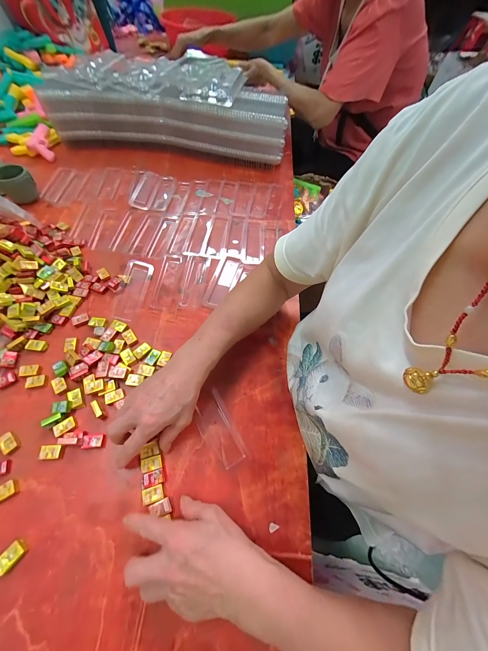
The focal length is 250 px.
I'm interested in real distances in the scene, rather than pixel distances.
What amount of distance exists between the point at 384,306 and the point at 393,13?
0.92 m

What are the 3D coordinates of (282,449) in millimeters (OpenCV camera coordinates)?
(54, 173, 346)

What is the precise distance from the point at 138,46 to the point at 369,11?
3.418ft

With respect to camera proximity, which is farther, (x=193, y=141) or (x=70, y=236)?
(x=193, y=141)

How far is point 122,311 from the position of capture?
1.457 feet

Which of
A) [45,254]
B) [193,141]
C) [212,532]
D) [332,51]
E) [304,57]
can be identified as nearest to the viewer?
[212,532]

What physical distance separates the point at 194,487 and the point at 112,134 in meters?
0.88

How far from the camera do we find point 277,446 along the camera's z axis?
1.142ft

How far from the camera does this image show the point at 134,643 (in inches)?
9.97

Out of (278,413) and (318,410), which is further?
(278,413)

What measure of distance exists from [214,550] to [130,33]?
1.88 meters

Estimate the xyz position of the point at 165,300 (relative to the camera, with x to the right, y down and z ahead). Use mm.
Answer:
(-146, -47, 461)

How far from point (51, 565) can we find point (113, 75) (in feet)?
3.08

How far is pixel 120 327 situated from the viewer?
16.58 inches

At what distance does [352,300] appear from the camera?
239mm

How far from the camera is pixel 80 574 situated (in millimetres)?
276

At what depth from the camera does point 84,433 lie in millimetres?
343

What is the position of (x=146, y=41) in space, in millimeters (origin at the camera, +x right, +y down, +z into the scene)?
(-450, -1302, 1138)

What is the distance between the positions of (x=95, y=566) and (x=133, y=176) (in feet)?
2.57

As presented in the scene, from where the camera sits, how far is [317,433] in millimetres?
304

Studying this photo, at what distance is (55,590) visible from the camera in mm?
269

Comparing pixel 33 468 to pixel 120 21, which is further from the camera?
pixel 120 21

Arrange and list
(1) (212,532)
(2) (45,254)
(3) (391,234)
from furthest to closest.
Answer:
(2) (45,254) → (1) (212,532) → (3) (391,234)
